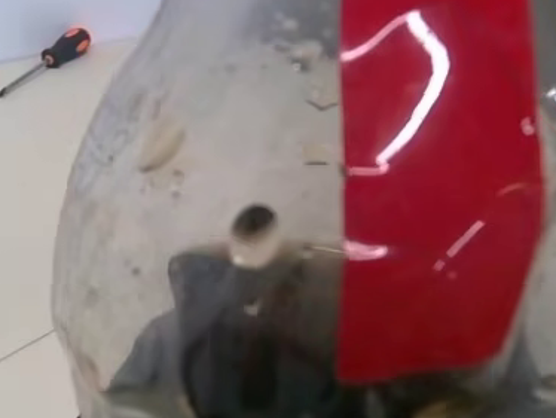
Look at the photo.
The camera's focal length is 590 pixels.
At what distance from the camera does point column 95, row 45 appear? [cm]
Looks like 68.4 centimeters.
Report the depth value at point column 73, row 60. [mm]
About 637 millimeters from the camera.
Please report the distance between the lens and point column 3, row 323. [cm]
It's about 26.7 centimeters away.
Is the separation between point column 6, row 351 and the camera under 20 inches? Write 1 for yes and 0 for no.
1
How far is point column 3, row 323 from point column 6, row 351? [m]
Around 0.020 meters, point to point.
